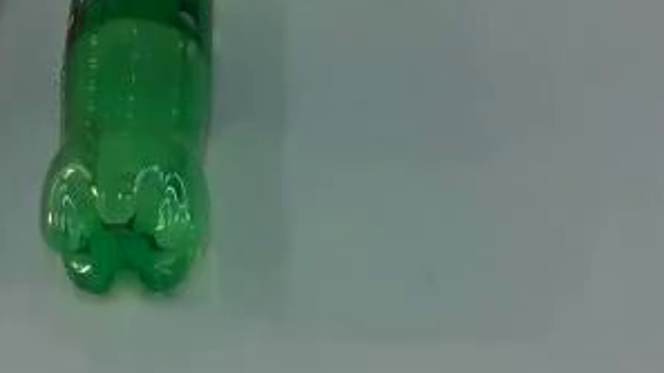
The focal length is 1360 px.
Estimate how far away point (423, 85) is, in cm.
57.7
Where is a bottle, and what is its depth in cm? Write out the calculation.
Location: (126, 195)
Edge pixels: (63, 71), (208, 73)
Size in pixels = √((208 − 63)² + (73 − 71)²) = 145 px
Physical size ≈ 5.6 cm
Depth = focal length × physical size ÷ size in pixels = 1360 × 5.6 ÷ 145 = 52.5 cm
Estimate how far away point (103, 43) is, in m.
0.519
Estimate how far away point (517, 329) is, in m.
0.490
